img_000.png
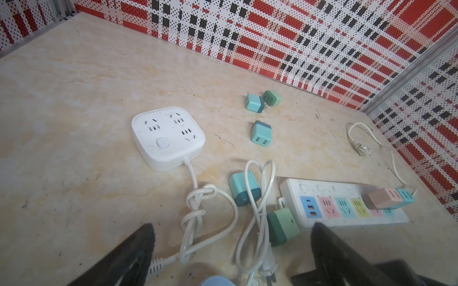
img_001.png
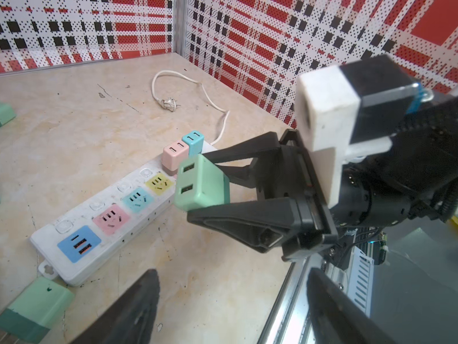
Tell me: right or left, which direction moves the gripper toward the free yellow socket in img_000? right
